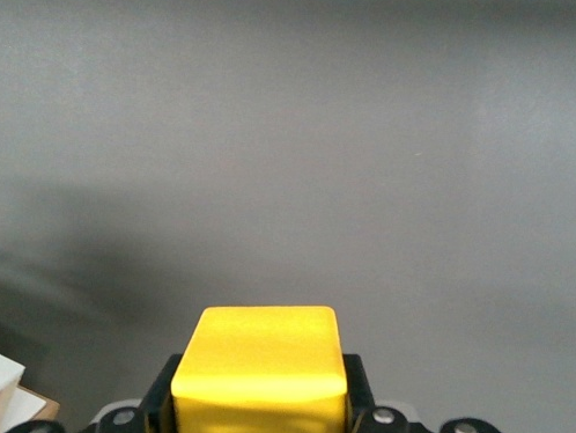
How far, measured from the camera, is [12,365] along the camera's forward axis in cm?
43.9

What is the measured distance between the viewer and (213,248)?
1.706 feet

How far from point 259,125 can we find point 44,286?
1.085ft

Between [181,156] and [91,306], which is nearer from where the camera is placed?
[181,156]

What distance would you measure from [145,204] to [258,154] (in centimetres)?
14.5

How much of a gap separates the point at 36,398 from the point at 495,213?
0.60 meters

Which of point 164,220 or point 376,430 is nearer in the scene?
point 376,430

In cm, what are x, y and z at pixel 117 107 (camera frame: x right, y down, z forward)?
(-19.1, -12.2, 49.9)

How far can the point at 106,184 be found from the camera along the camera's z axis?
516 mm

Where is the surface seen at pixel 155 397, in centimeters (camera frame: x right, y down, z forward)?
(-3.8, 5.2, 12.7)

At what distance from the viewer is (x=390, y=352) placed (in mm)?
526

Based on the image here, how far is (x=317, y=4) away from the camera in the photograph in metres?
0.47

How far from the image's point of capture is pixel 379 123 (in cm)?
48.2

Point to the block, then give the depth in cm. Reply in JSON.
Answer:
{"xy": [260, 362], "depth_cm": 12.7}

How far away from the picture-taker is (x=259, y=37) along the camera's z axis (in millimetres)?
476

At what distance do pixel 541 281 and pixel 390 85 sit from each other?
0.28 metres

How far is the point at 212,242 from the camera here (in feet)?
1.70
